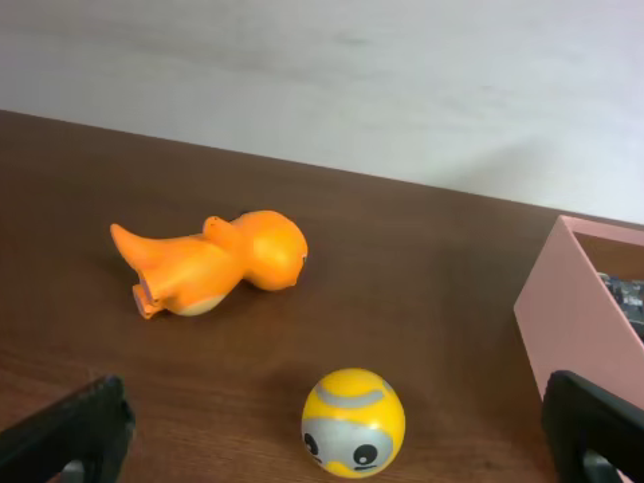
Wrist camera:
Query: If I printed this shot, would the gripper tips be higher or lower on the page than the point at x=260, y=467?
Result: higher
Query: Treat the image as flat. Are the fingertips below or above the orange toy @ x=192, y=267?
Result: below
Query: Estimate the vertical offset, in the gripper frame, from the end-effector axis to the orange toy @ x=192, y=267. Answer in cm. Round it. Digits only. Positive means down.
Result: 8
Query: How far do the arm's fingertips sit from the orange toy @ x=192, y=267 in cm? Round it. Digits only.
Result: 24
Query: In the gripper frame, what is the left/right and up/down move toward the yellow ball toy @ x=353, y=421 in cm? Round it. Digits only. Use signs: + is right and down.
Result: (1, 11)
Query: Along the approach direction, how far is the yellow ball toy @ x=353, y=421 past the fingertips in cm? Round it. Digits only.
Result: 9
